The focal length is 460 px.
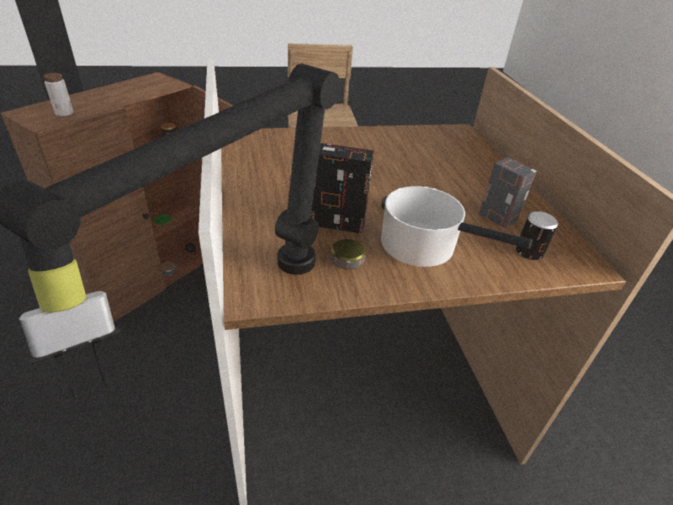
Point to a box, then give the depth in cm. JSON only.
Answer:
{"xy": [341, 188], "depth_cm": 117.3}

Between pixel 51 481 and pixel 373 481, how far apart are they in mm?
1116

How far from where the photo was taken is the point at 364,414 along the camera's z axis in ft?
6.136

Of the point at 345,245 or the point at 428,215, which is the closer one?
the point at 345,245

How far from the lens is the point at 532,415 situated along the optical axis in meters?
1.647

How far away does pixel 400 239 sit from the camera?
1133 mm

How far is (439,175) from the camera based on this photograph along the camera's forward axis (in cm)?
153.4

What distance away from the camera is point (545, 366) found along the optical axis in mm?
1555

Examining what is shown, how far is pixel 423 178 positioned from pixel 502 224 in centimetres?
31.9

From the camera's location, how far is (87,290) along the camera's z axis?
80.34 inches

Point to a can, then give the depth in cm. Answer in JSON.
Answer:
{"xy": [347, 254], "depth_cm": 112.1}

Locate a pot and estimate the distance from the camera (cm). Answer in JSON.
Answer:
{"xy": [430, 216], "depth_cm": 128.3}

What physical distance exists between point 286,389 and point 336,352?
297mm

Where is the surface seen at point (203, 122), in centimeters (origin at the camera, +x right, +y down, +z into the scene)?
(-21.5, -20.9, 74.2)

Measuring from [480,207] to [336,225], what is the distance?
46.4 centimetres

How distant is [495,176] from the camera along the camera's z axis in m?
1.276

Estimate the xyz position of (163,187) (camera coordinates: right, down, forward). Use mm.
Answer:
(-888, -335, 2370)

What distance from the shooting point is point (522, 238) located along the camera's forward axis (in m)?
1.036

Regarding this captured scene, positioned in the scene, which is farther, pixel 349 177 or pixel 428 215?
pixel 428 215

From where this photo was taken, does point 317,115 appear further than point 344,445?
No
